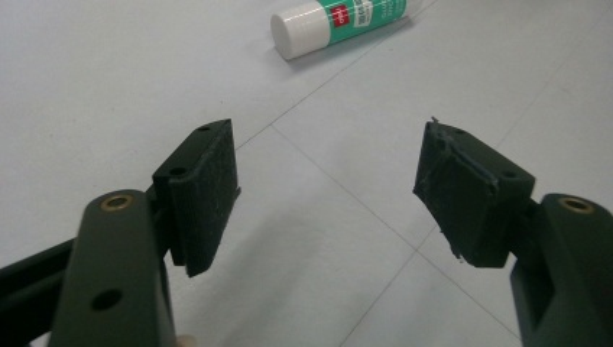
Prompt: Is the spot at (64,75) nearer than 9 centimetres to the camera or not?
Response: No.

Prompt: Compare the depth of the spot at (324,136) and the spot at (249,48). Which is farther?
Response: The spot at (249,48).

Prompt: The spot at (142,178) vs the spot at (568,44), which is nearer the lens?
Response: The spot at (142,178).

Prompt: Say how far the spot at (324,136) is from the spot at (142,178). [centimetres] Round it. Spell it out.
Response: Nine centimetres.

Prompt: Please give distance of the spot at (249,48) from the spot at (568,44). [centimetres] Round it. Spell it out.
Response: Twenty-one centimetres.

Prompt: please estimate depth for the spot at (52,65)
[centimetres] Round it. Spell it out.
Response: Eighteen centimetres.

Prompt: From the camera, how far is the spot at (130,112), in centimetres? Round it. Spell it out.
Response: Sixteen centimetres.

